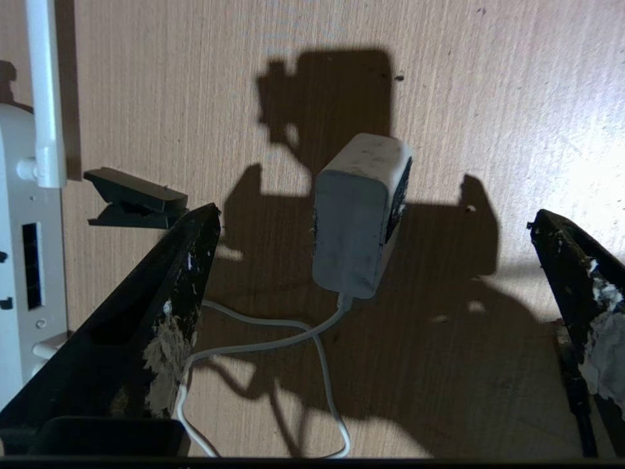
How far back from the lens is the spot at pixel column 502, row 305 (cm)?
20.7 centimetres.

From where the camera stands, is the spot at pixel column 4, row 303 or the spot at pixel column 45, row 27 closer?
The spot at pixel column 45, row 27.

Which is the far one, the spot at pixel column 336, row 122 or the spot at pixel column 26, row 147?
The spot at pixel column 26, row 147.

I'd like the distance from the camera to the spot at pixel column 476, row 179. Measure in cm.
20.0 centimetres.

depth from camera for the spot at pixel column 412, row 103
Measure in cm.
20.5 centimetres.

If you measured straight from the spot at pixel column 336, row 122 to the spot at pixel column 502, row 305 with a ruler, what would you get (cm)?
12.6 centimetres.

